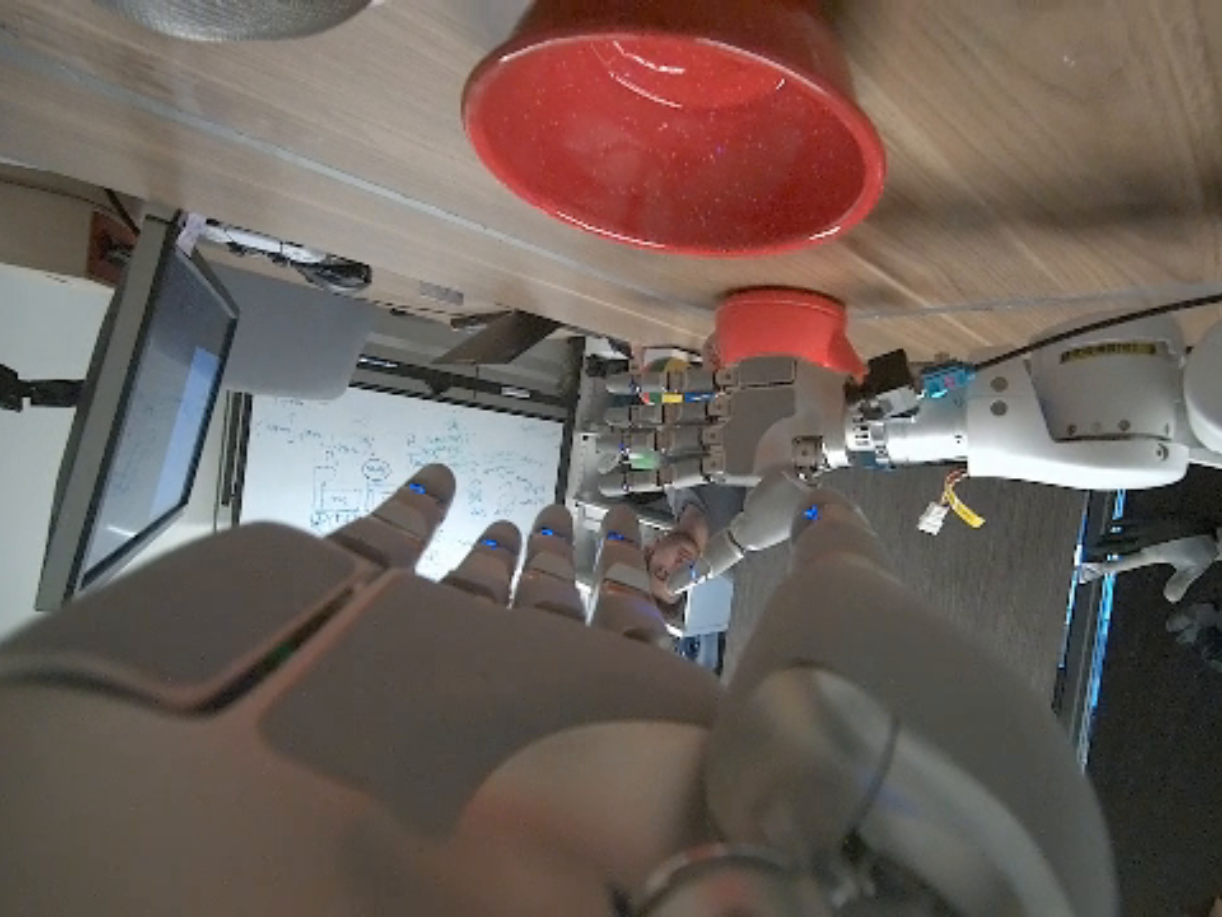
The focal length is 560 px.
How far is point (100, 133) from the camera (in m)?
0.40
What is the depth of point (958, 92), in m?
0.24
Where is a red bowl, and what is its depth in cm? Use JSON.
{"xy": [665, 123], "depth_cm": 26.8}
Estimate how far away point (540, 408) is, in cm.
252.8
